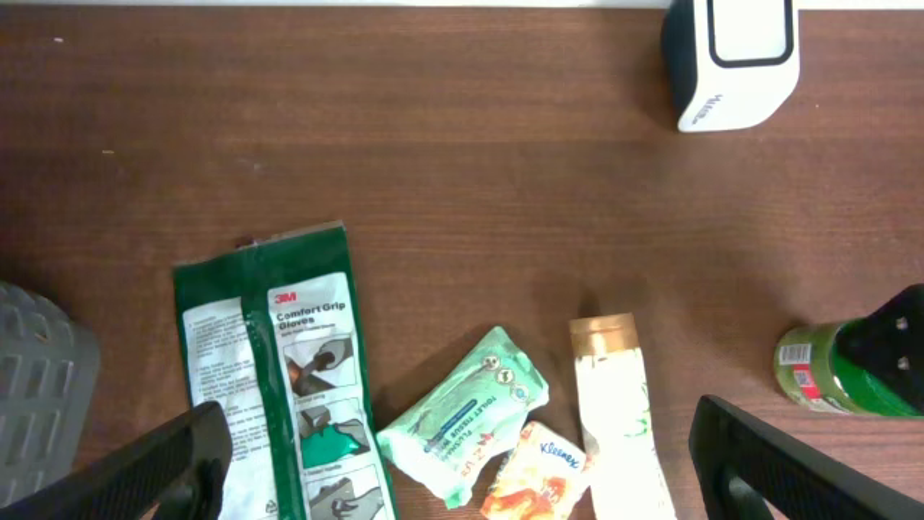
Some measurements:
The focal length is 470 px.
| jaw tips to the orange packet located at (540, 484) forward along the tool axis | 15cm |
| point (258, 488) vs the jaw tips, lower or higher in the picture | lower |
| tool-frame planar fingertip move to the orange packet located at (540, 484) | right: 5cm, then down: 21cm |
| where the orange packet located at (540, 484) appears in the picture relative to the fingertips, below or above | below |
